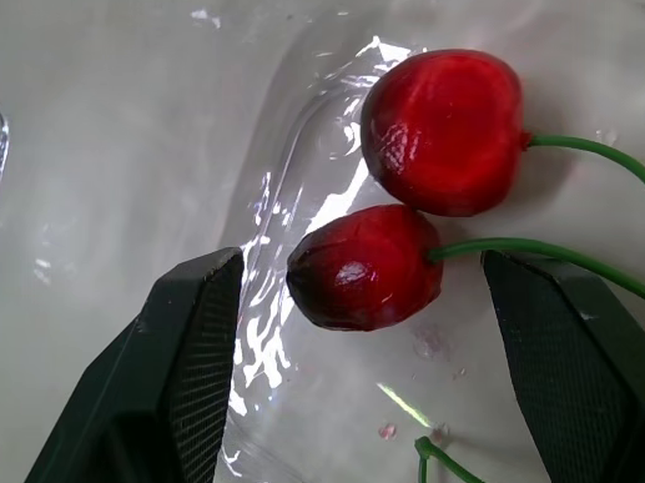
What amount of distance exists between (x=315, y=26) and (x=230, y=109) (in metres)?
0.031

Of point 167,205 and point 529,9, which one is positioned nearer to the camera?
point 529,9

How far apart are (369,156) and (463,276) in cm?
3.1

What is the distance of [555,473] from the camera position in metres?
0.078

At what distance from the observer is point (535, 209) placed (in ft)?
0.314

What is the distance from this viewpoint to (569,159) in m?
0.093

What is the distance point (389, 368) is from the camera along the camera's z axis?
11.3 cm

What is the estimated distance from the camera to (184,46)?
5.27 inches

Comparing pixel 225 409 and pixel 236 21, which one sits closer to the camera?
pixel 225 409

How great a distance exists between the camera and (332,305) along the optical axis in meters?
0.095

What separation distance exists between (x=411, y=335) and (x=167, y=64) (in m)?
0.099

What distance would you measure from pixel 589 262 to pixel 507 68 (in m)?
0.037

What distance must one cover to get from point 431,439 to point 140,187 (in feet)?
0.346

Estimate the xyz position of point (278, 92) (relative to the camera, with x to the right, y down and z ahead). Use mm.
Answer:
(-11, -38, 123)

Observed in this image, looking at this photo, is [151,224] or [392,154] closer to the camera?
[392,154]

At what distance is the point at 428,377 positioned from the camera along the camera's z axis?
0.354 ft

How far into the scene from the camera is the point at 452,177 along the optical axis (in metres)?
0.085

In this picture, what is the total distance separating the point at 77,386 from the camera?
65 millimetres

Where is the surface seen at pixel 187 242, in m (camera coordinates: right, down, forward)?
(-0.039, 0.000, 0.139)

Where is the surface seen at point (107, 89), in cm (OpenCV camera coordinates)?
(-6.6, -4.7, 14.8)

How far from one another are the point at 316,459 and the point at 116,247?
8.6cm
